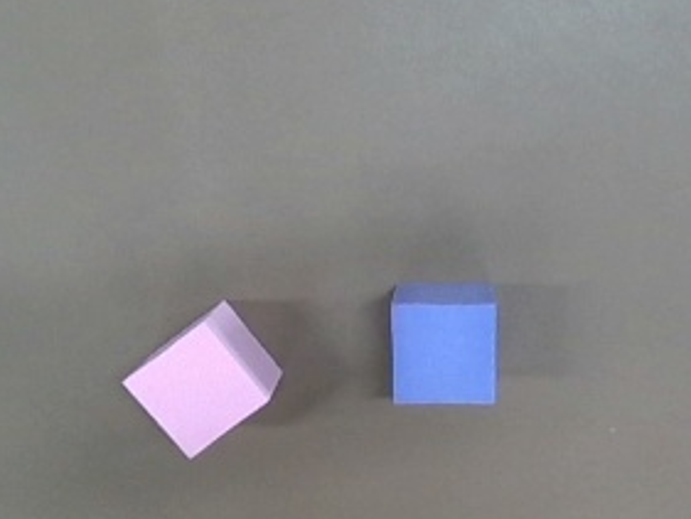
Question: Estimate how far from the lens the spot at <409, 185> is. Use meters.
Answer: about 0.587 m

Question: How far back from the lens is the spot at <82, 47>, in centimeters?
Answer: about 59.3 cm

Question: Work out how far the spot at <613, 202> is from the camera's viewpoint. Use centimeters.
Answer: about 57.6 cm

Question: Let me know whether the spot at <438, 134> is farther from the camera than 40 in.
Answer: no

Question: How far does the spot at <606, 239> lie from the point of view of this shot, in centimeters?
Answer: about 58.0 cm

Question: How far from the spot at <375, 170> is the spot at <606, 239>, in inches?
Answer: about 5.9 in

